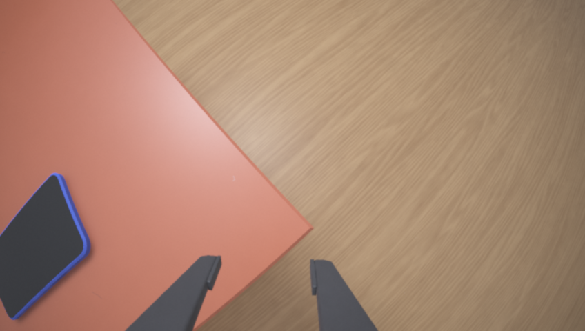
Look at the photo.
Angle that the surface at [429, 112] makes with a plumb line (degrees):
90 deg
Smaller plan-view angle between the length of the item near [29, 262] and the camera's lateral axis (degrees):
37 deg
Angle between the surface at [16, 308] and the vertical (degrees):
89 deg
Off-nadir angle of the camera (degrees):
11 deg
